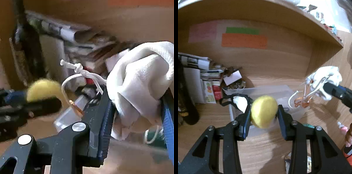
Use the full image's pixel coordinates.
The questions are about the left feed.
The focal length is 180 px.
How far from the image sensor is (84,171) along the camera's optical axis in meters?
0.286

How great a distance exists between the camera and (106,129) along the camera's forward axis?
0.088 meters

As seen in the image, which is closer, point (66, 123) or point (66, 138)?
point (66, 138)

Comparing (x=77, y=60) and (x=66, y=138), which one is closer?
(x=66, y=138)

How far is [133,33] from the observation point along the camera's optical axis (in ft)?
1.406

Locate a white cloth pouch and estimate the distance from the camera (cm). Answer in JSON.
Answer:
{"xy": [152, 75], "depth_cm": 10.2}

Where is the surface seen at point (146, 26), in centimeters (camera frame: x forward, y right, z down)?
(39.9, 13.9, -14.4)

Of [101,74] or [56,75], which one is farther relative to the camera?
[56,75]

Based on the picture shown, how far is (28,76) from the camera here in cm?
41.3

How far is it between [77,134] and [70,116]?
23.7 centimetres

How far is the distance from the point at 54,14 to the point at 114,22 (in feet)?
0.781

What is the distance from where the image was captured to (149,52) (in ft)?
0.351

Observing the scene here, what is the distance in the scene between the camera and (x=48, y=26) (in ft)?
1.393

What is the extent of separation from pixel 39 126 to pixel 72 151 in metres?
0.363

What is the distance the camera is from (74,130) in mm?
85

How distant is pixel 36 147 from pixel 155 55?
0.281 ft

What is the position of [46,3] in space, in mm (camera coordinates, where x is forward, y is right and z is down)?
(570, -154, -274)

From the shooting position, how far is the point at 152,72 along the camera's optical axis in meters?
0.102
